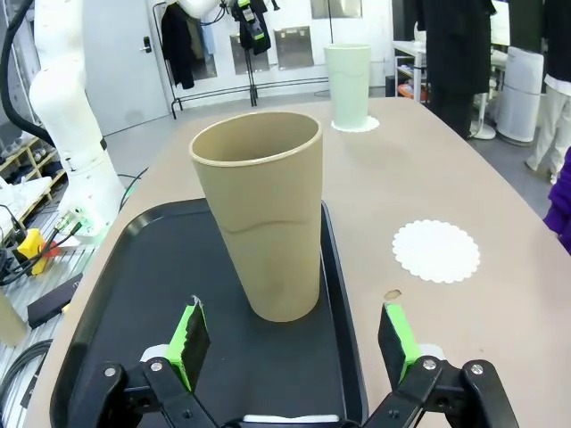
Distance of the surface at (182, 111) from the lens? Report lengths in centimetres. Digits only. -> 375.4
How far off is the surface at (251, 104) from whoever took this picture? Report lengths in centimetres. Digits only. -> 361.7
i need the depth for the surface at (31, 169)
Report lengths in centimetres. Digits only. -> 229.9
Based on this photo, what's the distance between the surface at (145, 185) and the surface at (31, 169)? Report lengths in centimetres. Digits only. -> 283.7
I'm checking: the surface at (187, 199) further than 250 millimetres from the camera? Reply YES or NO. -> YES
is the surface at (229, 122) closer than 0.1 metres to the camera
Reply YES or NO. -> NO
